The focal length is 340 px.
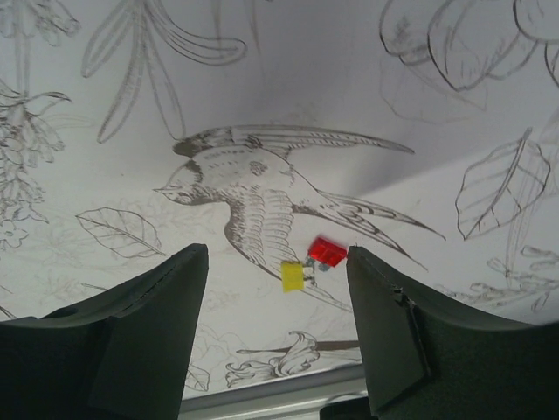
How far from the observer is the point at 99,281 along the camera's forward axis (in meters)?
0.209

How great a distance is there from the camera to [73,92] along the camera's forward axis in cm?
14.9

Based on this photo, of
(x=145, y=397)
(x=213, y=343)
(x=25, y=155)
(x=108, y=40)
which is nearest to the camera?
(x=145, y=397)

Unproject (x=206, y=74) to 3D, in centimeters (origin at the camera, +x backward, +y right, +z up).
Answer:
(-14.2, -3.2, 5.7)

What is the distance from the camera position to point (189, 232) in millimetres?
186

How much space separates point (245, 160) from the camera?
0.162 m

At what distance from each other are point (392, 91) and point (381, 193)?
4.9 centimetres

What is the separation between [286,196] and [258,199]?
0.014 metres

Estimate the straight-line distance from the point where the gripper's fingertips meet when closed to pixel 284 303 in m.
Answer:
0.074

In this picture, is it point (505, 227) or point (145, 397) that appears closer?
point (145, 397)

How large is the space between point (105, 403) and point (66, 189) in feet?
0.469

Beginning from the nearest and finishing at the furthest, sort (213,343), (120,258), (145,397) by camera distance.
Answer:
(145,397), (120,258), (213,343)

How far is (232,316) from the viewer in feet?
0.723

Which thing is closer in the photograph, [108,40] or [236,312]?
[108,40]

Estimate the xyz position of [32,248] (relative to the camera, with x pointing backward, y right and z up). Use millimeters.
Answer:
(-198, -146, -22)

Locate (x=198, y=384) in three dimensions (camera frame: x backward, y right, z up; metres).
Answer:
(-0.264, -0.065, -0.134)

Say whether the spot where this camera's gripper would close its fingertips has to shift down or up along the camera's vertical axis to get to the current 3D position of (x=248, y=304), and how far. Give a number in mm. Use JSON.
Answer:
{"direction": "down", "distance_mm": 39}

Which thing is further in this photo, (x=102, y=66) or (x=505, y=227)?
(x=505, y=227)

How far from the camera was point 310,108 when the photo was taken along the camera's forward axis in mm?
148

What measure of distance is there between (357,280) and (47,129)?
155 millimetres

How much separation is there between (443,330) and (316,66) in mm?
110

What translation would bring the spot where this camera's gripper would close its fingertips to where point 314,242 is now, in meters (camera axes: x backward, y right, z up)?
(-0.037, 0.023, 0.001)

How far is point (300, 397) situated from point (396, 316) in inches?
8.31

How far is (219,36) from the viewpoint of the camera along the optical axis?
0.134m

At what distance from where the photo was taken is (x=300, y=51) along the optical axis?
136 millimetres

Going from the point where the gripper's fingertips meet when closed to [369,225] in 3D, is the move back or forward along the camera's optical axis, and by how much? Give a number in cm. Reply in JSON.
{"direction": "forward", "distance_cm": 3.0}

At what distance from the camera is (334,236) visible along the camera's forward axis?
0.183 m
